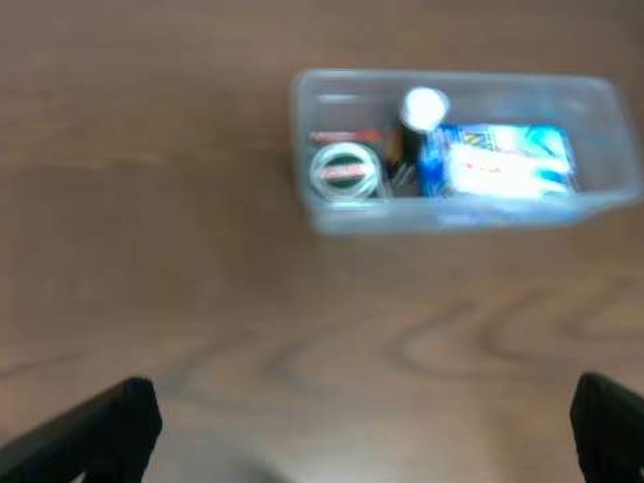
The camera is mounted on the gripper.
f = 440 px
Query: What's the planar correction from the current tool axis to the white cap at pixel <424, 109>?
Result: 5.9 centimeters right and 1.2 centimeters up.
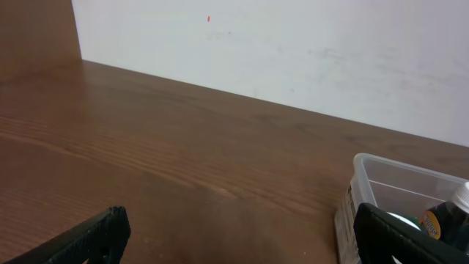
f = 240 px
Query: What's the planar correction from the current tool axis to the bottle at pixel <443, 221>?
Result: 21.0 centimeters right and 11.2 centimeters down.
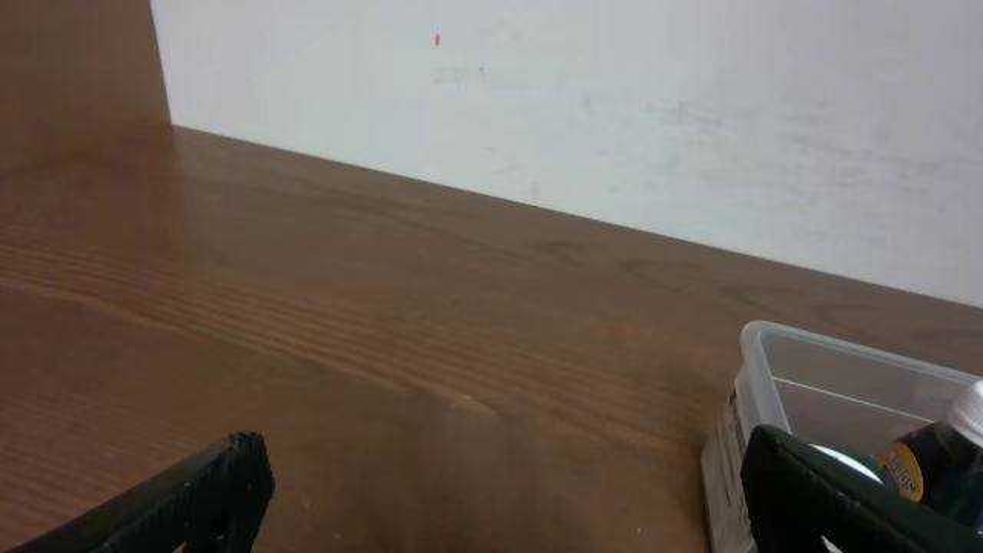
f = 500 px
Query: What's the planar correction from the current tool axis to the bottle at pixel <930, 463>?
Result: 21.0 centimeters right and 11.2 centimeters down.
